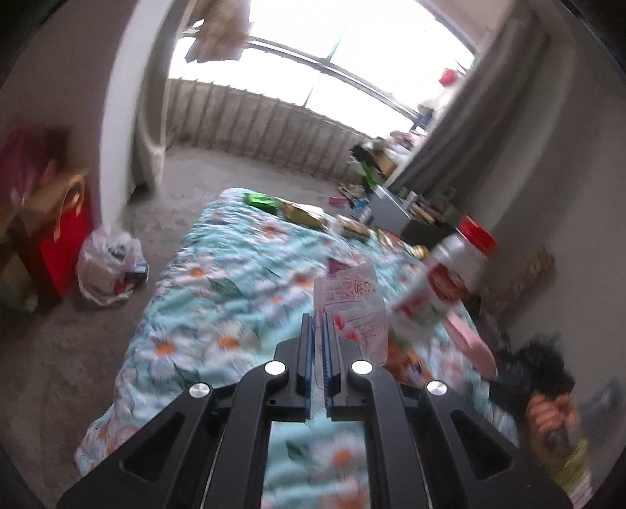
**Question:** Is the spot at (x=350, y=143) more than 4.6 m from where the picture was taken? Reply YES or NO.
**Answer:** NO

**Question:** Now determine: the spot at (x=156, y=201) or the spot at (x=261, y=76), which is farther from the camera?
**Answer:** the spot at (x=261, y=76)

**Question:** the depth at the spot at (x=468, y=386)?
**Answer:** 0.30 m

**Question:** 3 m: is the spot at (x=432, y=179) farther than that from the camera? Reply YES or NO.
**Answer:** NO

